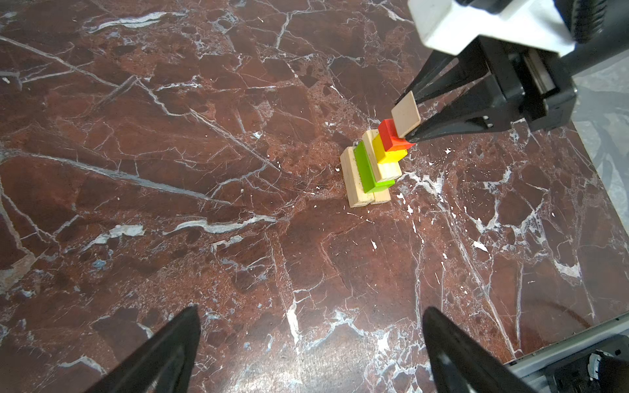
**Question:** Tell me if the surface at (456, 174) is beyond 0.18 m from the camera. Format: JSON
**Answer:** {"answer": true}

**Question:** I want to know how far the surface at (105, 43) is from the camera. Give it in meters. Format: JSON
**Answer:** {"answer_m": 0.293}

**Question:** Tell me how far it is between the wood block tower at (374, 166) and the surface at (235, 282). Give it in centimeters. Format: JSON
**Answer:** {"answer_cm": 20.8}

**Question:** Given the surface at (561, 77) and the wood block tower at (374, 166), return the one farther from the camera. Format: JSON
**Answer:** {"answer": "wood block tower at (374, 166)"}

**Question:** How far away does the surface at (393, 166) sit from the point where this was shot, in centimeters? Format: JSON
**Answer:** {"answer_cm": 26.5}

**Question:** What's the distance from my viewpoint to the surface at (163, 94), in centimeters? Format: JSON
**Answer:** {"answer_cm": 29.4}

